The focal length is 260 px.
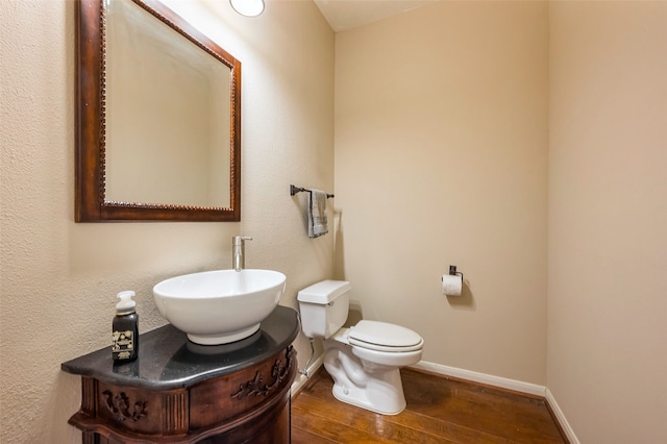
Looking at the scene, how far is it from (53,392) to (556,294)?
226cm

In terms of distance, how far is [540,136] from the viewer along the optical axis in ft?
5.64

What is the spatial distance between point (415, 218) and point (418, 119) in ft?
2.48

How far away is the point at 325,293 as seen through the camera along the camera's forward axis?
1681 mm

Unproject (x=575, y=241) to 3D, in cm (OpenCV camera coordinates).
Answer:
(125, 10, 136)

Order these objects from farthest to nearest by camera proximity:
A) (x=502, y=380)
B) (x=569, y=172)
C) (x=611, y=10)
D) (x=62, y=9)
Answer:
(x=502, y=380) > (x=569, y=172) > (x=611, y=10) > (x=62, y=9)

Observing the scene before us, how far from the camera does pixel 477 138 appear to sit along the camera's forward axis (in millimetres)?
1855

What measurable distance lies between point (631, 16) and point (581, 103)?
406mm

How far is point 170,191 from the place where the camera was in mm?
1019

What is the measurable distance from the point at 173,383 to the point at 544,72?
2449mm

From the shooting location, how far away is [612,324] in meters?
1.05

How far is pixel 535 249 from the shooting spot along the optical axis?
1.73 metres

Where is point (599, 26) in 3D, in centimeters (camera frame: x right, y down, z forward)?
(118, -86, 117)

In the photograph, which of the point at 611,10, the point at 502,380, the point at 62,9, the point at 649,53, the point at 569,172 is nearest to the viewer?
the point at 62,9

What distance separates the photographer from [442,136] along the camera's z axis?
194 centimetres

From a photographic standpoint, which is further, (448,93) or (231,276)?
(448,93)

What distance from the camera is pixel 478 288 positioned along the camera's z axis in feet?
6.12

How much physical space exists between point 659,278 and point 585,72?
1020 millimetres

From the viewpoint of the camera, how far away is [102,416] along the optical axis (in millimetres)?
704

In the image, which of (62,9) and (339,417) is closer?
(62,9)

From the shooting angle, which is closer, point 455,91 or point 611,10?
point 611,10

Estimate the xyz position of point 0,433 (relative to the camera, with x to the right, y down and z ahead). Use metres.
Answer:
(-0.77, 0.49, 0.61)

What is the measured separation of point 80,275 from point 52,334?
0.15 meters
